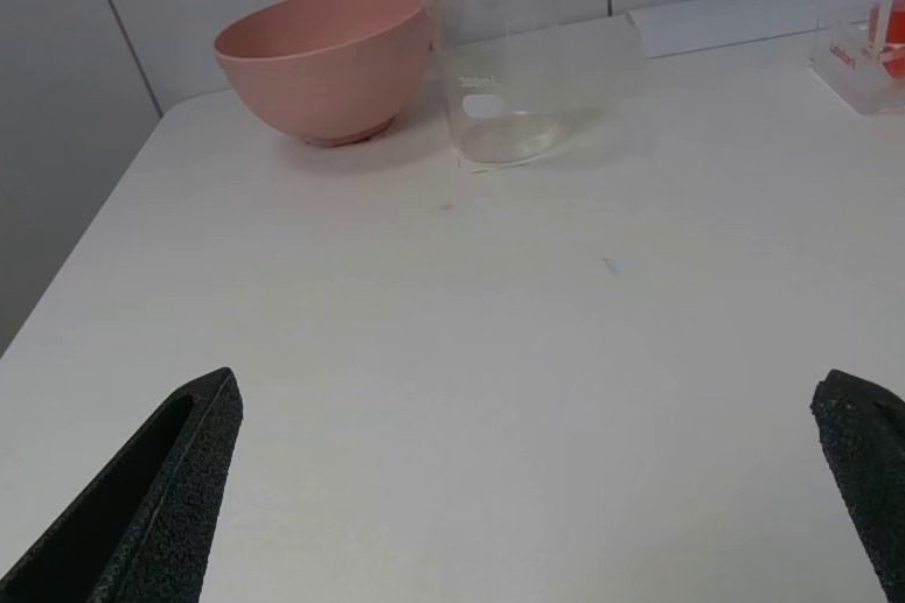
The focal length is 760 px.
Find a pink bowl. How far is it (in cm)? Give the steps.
Location: (320, 60)
Opposite edges: (224, 72), (423, 72)
Size in the image = 423 - 224 = 199 px
Physical size ≈ 12.6 cm
Distance from the camera = focal length · physical size / size in the image = 760 · 12.6 / 199 = 48.1 cm
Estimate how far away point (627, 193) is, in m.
0.399
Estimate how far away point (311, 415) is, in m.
0.323
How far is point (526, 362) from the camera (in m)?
0.323
